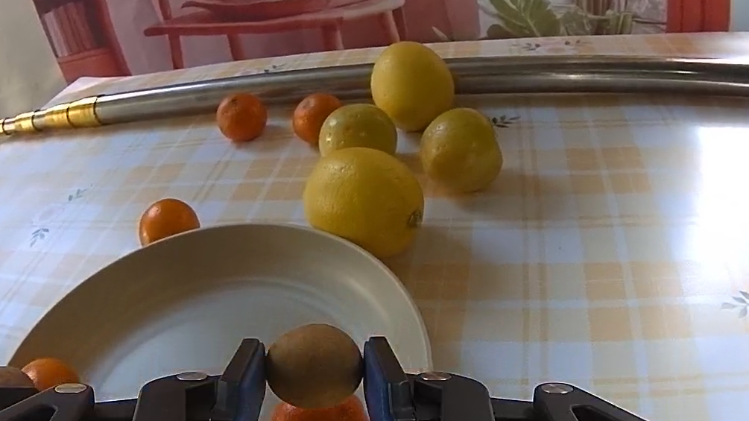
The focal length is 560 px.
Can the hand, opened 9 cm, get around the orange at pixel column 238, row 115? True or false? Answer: true
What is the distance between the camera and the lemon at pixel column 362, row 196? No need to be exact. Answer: approximately 26 cm
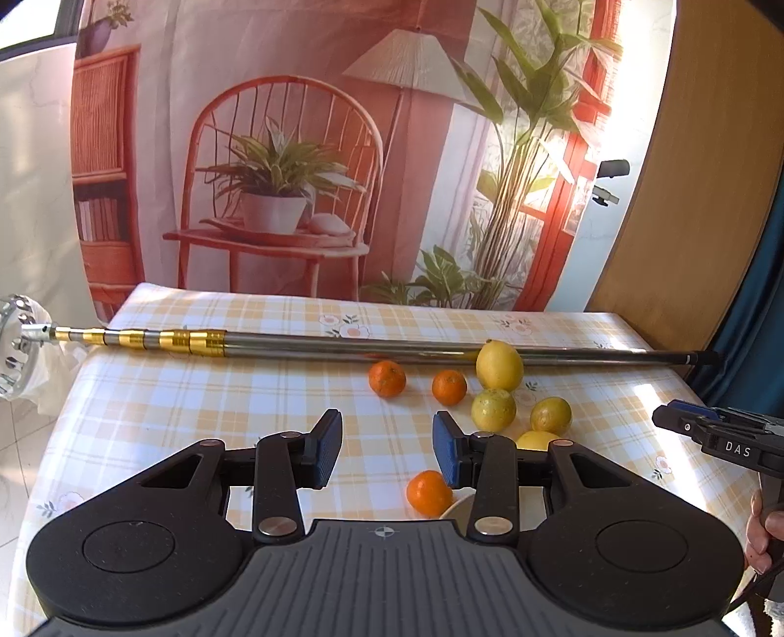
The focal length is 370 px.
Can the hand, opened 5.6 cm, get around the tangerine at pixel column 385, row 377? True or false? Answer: true
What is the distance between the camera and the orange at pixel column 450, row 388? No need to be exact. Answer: approximately 37 cm
